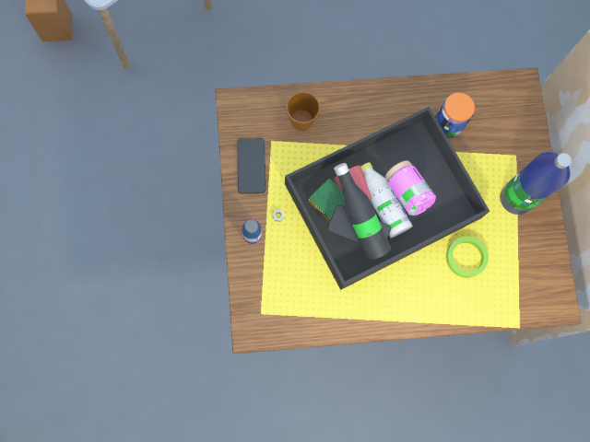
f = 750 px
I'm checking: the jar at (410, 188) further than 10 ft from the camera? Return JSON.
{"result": false}
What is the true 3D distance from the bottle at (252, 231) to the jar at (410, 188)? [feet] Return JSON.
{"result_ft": 1.3}
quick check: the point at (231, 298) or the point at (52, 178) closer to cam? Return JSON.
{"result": "point at (231, 298)"}
